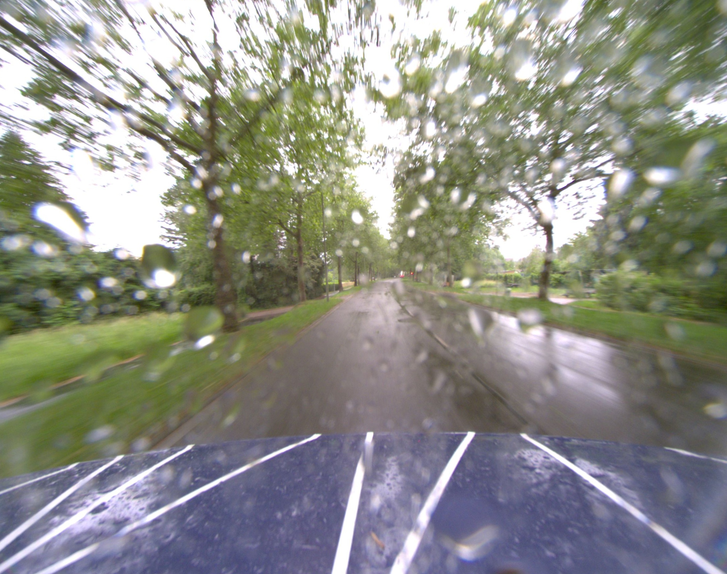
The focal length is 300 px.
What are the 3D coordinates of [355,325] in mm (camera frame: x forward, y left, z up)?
(11095, 266, -1415)

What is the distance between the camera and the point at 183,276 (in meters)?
35.2

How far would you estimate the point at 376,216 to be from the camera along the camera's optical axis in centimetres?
4272

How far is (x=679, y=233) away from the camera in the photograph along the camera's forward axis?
10766 mm

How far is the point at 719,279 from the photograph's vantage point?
36.2 ft

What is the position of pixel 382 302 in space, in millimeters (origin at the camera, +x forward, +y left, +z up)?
(20775, -1361, -1096)

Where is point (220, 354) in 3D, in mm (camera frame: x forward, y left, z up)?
(6877, 3202, -1526)

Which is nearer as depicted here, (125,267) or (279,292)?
(125,267)

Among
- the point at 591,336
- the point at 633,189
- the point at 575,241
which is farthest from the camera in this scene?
the point at 575,241

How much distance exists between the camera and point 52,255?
20883mm

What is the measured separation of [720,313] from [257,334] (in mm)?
20819

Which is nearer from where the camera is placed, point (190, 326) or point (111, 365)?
point (111, 365)

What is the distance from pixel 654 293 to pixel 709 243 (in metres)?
5.32

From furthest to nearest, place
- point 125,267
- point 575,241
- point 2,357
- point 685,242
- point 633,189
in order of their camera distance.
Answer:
point 575,241 > point 125,267 > point 633,189 > point 685,242 > point 2,357

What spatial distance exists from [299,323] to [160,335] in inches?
343

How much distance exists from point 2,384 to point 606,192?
5978 cm

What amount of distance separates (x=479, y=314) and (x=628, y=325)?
5.71 m

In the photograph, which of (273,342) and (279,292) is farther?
(279,292)

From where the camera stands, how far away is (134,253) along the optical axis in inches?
915

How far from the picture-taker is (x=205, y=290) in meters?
31.7

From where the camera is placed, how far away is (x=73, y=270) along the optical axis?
2032 centimetres

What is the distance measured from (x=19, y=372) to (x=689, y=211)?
25.0 m

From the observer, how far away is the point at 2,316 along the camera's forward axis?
15.3 metres
